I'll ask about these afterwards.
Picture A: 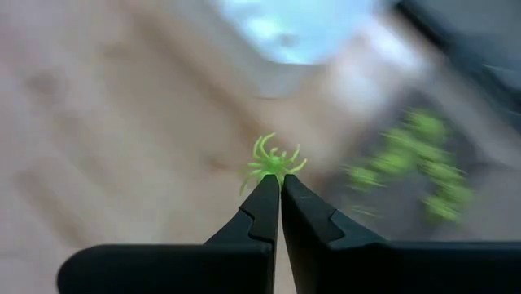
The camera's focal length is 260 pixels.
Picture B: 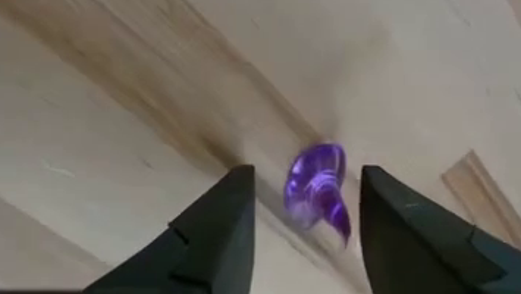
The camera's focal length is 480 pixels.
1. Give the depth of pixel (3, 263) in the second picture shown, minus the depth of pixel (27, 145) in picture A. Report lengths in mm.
-106 millimeters.
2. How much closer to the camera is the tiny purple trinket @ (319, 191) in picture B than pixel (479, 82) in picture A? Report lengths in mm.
179 millimeters.
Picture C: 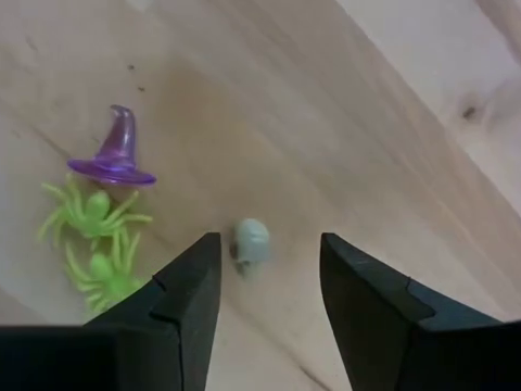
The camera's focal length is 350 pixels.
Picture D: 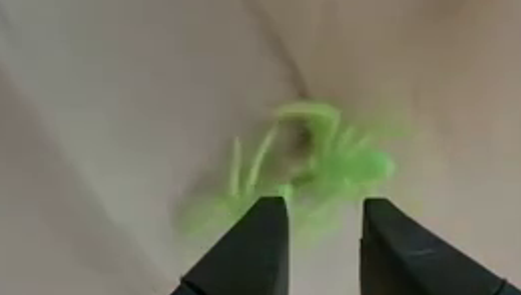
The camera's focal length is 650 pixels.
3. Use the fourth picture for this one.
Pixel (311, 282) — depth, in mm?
143 millimeters.
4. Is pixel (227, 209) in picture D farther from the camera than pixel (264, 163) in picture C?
Yep.
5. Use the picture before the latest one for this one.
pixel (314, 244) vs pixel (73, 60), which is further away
Pixel (314, 244).
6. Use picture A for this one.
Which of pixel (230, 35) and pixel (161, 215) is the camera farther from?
Pixel (230, 35).
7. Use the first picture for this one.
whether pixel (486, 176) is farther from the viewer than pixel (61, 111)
Yep.
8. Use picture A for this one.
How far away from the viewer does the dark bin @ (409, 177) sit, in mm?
256 millimeters.
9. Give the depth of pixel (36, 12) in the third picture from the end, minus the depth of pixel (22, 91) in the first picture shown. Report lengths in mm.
-139 millimeters.
